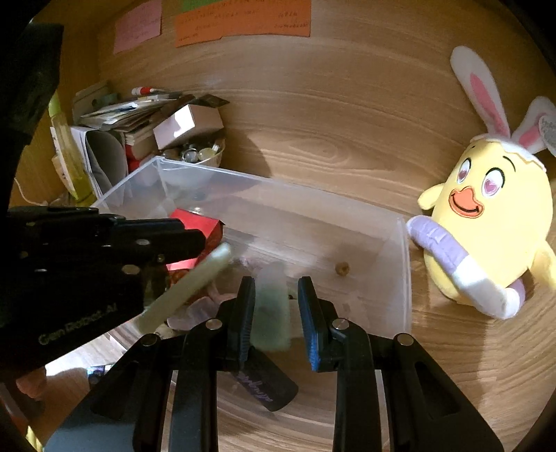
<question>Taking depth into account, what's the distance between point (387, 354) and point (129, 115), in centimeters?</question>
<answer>31.8 cm</answer>
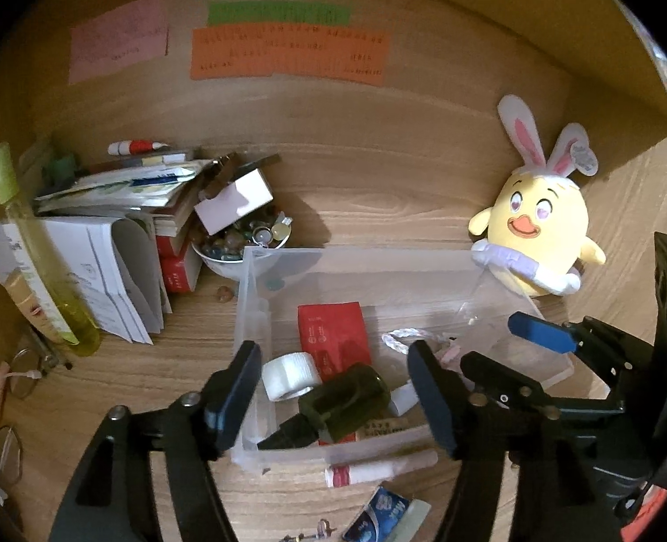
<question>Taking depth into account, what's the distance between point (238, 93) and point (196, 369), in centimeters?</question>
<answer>27.6 cm</answer>
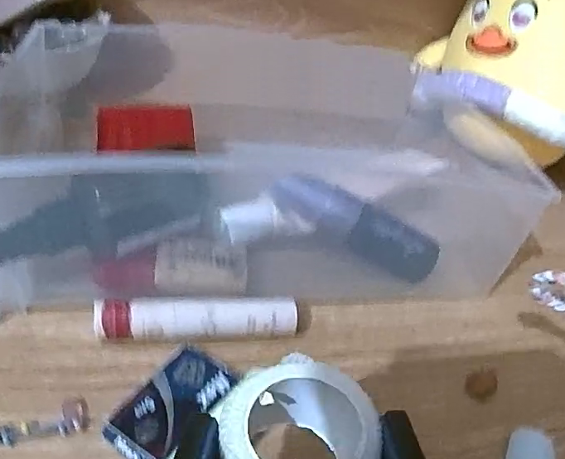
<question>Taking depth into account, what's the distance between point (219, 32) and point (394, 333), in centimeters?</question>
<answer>20.0 cm</answer>
